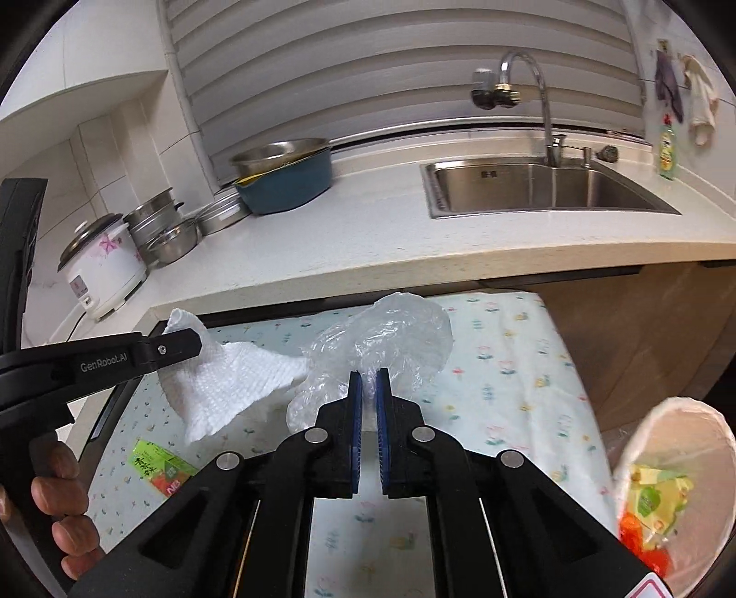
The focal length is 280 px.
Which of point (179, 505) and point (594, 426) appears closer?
point (179, 505)

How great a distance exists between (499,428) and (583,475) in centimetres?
9.4

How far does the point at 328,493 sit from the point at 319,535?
0.598 feet

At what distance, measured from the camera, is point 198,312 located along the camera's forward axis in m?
0.449

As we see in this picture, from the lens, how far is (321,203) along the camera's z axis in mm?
633

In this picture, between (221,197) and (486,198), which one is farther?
(221,197)

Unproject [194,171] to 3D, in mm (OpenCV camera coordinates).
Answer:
(-660, -519, 837)

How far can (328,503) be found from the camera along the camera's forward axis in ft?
0.665

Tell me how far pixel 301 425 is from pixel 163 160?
1.214 m

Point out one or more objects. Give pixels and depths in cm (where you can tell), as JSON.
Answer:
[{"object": "lined bin", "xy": [676, 483]}, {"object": "white counter", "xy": [368, 239], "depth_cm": 41.4}, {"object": "crumpled clear plastic bag", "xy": [387, 335]}, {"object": "green packet", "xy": [159, 464], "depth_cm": 23.2}, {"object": "paper towel", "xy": [229, 387]}, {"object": "rice cooker", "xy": [100, 266]}]

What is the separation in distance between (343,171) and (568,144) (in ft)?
2.349

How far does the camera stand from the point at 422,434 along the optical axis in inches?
2.96

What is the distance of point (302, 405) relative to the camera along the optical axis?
138mm

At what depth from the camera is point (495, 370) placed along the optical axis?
0.268 meters

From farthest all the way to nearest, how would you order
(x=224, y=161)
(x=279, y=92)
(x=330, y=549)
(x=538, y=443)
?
(x=224, y=161) > (x=279, y=92) > (x=538, y=443) > (x=330, y=549)

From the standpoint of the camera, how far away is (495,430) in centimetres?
21.9

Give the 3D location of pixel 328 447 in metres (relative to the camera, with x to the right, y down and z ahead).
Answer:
(-0.012, 0.039, 0.074)

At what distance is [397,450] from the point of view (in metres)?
0.073
